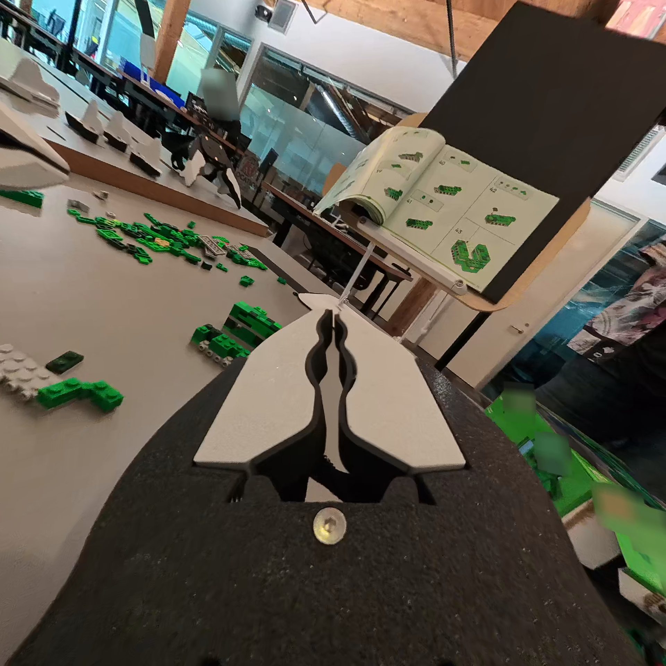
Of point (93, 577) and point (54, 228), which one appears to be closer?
point (93, 577)

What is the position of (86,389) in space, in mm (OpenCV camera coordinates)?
(-129, 29, 146)

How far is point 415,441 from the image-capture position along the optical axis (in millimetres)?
68

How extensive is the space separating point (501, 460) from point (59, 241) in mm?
357

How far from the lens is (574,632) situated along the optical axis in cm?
3.9

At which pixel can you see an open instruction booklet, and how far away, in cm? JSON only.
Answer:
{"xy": [443, 202], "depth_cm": 45.0}

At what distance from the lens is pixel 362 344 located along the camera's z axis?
0.102 meters

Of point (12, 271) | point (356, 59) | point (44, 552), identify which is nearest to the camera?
point (44, 552)

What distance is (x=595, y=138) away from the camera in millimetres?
409

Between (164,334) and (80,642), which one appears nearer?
(80,642)

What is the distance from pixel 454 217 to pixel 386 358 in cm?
43.2

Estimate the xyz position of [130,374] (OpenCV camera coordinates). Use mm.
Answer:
(-130, 26, 179)

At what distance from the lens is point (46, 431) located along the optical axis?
0.129m

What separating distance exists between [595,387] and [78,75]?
621.4 cm

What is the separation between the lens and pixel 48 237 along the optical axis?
0.812 ft

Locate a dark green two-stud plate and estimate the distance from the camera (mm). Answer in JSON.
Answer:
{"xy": [65, 361], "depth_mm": 156}

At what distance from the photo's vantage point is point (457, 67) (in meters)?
3.382

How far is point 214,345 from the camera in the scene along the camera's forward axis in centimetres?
22.9

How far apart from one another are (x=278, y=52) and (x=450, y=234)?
19.777 feet
